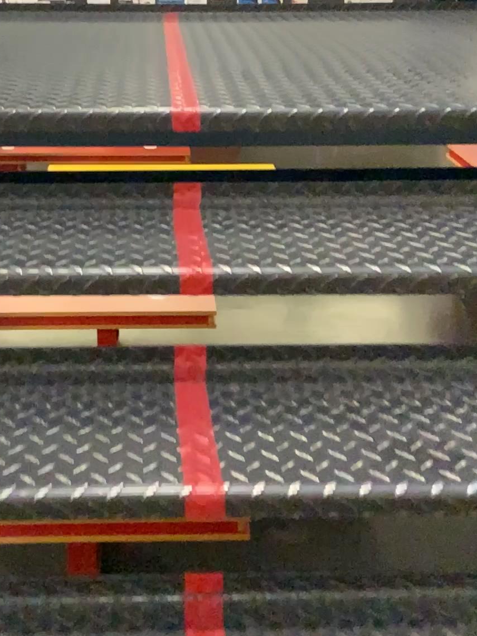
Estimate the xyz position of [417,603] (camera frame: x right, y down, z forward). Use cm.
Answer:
(22, 36, 118)

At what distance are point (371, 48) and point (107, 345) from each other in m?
1.13

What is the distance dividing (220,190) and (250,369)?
1.20ft

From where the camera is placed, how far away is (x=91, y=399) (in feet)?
4.20

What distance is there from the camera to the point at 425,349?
140cm

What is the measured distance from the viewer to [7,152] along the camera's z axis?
5.01ft

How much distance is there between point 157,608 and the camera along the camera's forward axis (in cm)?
118

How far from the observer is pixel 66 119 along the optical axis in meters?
1.51

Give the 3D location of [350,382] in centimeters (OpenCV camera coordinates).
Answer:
(16, 9, 134)

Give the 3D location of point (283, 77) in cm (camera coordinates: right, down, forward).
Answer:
(9, -49, 179)

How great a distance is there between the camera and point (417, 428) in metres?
1.24

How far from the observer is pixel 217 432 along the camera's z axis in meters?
1.23

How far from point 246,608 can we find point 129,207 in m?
0.67

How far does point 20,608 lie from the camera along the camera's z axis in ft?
3.77

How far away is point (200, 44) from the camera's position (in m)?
2.10
